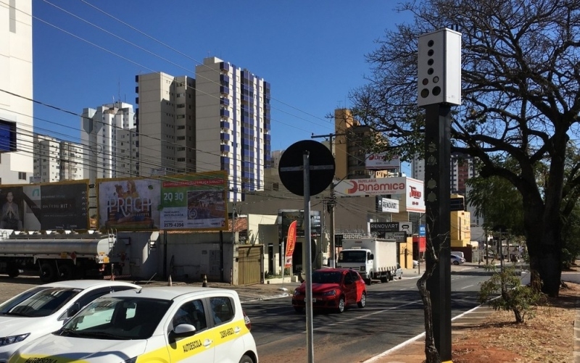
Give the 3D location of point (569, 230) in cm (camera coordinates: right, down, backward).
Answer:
(1879, 327, -3688)

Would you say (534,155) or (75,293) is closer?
(75,293)

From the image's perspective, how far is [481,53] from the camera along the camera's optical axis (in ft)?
57.1

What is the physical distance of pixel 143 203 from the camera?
35781 mm

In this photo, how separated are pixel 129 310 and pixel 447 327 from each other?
4.18 meters

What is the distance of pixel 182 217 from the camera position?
34.1m

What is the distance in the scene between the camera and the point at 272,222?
41.9 metres

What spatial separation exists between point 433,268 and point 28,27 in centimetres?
6671

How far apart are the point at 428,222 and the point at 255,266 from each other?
2783cm

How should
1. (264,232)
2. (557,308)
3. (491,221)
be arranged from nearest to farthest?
1. (557,308)
2. (491,221)
3. (264,232)

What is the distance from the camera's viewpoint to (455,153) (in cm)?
2003

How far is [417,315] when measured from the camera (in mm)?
17766

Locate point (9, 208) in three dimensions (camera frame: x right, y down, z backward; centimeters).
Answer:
(-2170, 208, -4247)

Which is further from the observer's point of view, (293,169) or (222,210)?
(222,210)

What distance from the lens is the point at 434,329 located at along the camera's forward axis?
7551 millimetres

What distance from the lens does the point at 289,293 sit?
95.8 ft

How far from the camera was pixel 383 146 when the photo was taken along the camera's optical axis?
1953 centimetres

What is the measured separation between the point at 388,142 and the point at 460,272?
1490 inches

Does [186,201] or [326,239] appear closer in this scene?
[186,201]

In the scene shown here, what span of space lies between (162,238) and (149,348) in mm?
30953

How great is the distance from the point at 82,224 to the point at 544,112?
105 feet

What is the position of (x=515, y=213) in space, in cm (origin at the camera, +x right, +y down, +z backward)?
(1243, 176, -3017)

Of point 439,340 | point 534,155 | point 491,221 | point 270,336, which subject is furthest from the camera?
point 491,221
